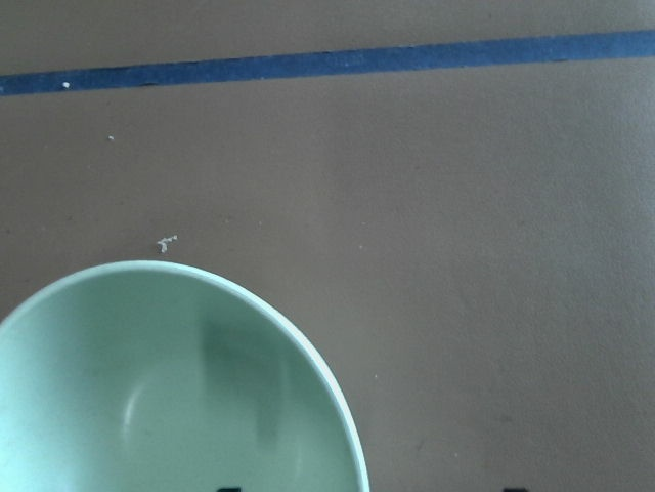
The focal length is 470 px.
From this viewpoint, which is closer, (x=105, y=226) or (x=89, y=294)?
(x=89, y=294)

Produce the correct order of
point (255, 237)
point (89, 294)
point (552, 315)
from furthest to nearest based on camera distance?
point (255, 237)
point (552, 315)
point (89, 294)

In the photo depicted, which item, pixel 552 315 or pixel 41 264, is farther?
pixel 41 264

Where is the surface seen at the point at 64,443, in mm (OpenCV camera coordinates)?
(-98, 74, 175)

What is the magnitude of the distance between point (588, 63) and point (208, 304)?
165 millimetres

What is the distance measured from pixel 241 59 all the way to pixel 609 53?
14.5 centimetres

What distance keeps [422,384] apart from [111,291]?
0.378 ft

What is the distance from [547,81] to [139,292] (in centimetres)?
16.6

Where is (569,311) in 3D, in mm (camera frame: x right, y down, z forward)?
(88, 24, 172)

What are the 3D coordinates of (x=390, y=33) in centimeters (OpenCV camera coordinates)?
(2.5, -8.5, 19.2)

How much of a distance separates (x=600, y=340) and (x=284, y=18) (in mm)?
177

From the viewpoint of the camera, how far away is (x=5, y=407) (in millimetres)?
159

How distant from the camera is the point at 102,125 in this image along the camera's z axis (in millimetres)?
211

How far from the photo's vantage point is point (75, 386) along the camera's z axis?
175 millimetres

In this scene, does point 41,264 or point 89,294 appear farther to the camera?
point 41,264

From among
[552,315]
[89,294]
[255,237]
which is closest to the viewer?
[89,294]

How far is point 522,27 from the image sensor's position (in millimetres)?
183

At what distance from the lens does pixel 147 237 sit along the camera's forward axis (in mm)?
203

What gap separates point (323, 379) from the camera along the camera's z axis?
144mm

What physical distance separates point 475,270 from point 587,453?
7.5cm

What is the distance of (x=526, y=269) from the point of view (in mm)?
176

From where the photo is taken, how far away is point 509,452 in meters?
0.172

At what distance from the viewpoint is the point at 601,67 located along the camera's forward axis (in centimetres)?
17.7
